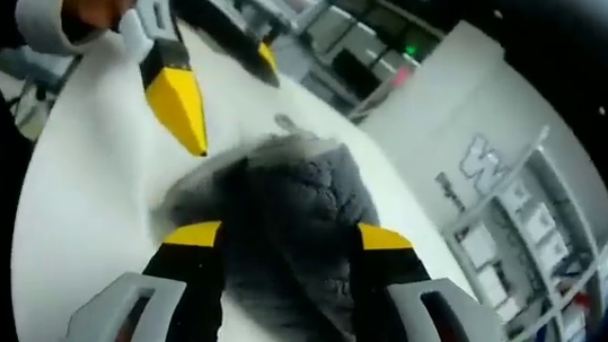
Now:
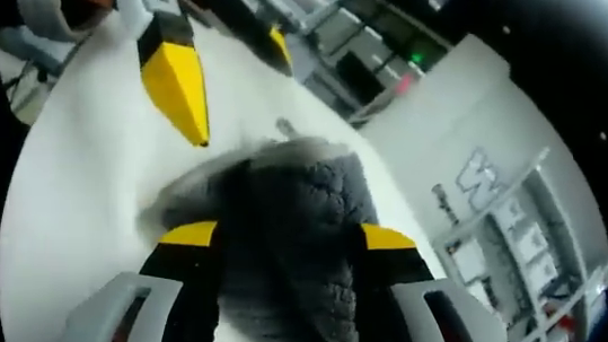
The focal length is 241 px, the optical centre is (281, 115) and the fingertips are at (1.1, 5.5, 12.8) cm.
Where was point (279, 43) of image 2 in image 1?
[267, 58]
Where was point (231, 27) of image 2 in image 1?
[223, 45]
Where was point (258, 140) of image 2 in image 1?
[257, 137]
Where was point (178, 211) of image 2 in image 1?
[185, 207]
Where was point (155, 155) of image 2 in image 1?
[160, 157]
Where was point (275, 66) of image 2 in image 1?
[266, 80]
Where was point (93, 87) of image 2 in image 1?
[97, 97]
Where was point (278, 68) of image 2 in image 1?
[268, 81]
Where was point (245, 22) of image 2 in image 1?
[235, 39]
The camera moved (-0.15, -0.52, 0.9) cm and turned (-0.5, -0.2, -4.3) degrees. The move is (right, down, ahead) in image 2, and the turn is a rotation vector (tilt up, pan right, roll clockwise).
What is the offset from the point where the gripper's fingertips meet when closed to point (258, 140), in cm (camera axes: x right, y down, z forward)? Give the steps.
In image 1: (257, 137)
Lens distortion: small
Corrected for the turn = (257, 137) rotated by (0.5, 0.2, 4.3) degrees = (256, 133)
Disparity in y = 133 − 140 = -7 px, too small to triangulate
Estimated depth ≈ 29.6 cm
Right of the camera = (x − centre x) × depth ÷ focal length = (258 − 281) × 29.6 ÷ 241 = -2.8 cm
Down from the camera = (y − centre y) × depth ÷ focal length = (140 − 115) × 29.6 ÷ 241 = 3.1 cm
Offset = (right, down, depth) − fingertips = (-2.8, 3.1, 29.6) − (1.1, 5.5, 12.8) = (-3.9, -2.4, 16.8) cm
If I closed now, would that point be between the fingertips? no
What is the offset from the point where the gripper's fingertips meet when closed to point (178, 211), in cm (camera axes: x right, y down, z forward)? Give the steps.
In image 1: (185, 207)
Lens distortion: too large to triangulate
Estimated depth ≈ 13.6 cm
Right of the camera ≈ -6.6 cm
Down from the camera ≈ 6.2 cm
Offset = (right, down, depth) − fingertips = (-6.6, 6.2, 13.6) − (1.1, 5.5, 12.8) = (-7.7, 0.7, 0.8) cm
If I closed now, would that point be between the fingertips? no
